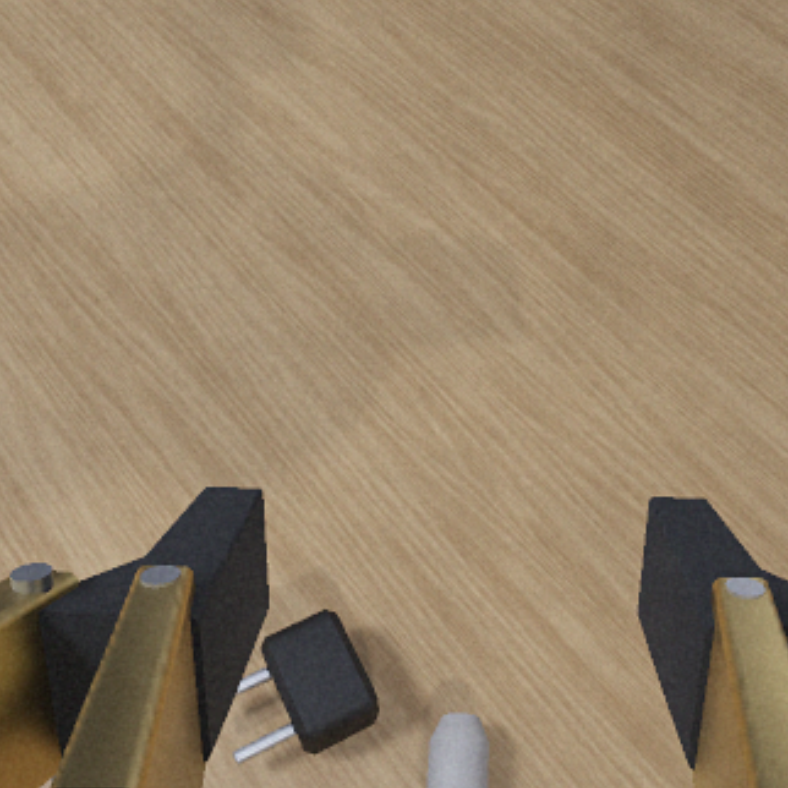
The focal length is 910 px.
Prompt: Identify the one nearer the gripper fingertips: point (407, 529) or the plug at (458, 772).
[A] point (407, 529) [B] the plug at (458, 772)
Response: B

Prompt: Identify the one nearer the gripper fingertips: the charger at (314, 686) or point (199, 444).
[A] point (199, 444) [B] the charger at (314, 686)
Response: B

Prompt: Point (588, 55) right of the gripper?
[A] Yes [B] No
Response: A

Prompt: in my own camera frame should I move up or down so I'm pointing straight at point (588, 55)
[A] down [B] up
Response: B

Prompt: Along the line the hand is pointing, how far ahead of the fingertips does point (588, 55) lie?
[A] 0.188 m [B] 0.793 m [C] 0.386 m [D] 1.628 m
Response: C

